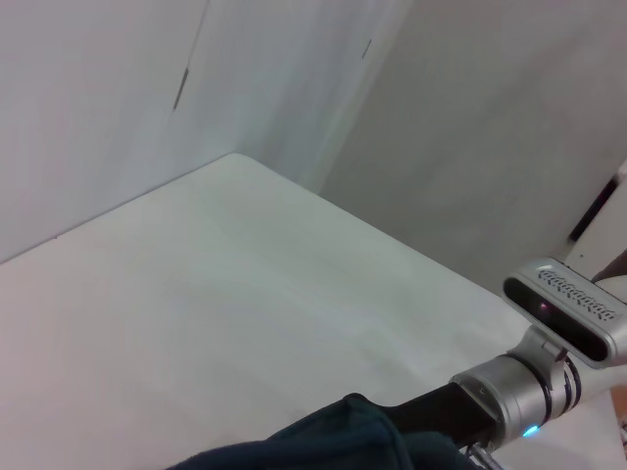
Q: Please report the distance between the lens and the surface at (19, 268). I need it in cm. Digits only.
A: 48.0
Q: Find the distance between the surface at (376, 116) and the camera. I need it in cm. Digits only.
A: 167.4
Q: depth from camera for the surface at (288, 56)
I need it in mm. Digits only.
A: 831
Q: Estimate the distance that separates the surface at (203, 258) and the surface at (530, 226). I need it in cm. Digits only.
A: 132.8
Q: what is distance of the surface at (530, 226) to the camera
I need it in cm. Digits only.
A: 170.6
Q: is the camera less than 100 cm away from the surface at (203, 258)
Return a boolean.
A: True
